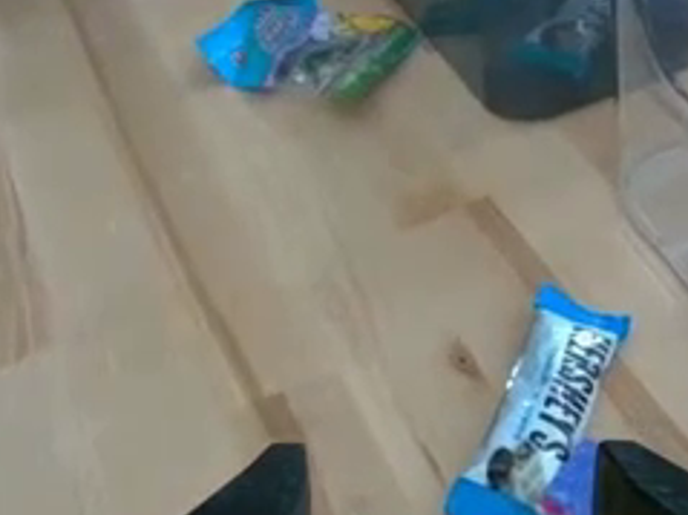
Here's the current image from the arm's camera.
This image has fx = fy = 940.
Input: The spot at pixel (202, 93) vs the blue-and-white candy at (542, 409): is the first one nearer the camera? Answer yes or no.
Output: No.
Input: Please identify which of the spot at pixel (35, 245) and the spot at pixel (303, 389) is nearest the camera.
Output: The spot at pixel (303, 389).
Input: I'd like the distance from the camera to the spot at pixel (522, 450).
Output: 28.5 centimeters.
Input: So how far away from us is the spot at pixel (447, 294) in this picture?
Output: 34.8 centimeters.
